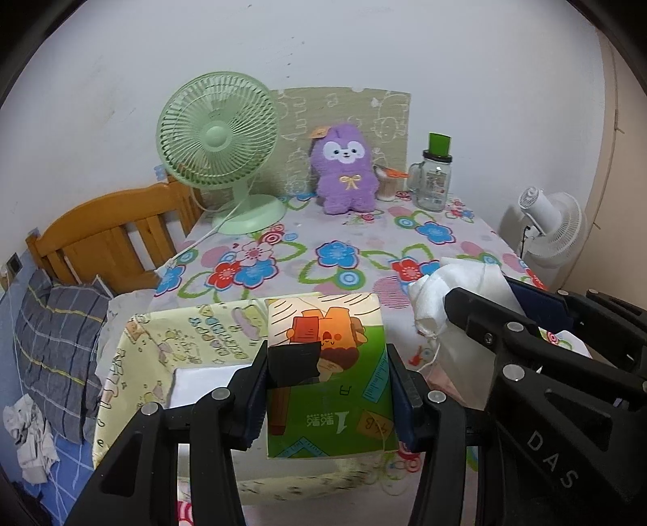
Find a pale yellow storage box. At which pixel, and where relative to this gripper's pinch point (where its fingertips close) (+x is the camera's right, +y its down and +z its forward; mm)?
(178, 340), offset (-146, 22, 81)

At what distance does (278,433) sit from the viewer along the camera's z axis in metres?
0.081

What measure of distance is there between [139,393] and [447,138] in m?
0.668

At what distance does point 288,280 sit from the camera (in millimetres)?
372

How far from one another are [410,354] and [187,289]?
34.5 centimetres

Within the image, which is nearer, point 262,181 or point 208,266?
point 208,266

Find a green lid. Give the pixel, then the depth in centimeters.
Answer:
(439, 145), 44.8 centimeters

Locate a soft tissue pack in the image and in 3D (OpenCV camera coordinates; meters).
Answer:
(328, 364), at (0.001, 0.032, 0.095)

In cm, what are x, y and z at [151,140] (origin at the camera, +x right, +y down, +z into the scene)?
(-45.4, -37.2, 44.8)

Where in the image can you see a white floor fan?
(550,223)

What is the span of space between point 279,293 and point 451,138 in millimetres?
631

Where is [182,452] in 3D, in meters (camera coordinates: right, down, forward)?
(-0.143, 0.168, 0.174)

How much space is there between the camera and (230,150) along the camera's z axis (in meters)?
0.341

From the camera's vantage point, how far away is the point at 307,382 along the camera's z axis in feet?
0.299

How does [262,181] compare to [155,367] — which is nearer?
[155,367]

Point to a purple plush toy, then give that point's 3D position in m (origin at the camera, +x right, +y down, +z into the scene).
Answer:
(346, 170), at (0.043, -0.238, 0.489)

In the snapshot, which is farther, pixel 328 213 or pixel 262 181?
pixel 262 181

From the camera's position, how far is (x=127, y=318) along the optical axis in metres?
0.434

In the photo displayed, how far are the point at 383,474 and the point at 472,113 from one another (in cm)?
81.7

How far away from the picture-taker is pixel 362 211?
1.740 feet

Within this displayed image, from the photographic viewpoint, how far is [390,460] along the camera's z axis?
181 millimetres

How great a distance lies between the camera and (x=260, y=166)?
0.404 meters

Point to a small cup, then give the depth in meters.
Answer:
(386, 182), 0.550 meters
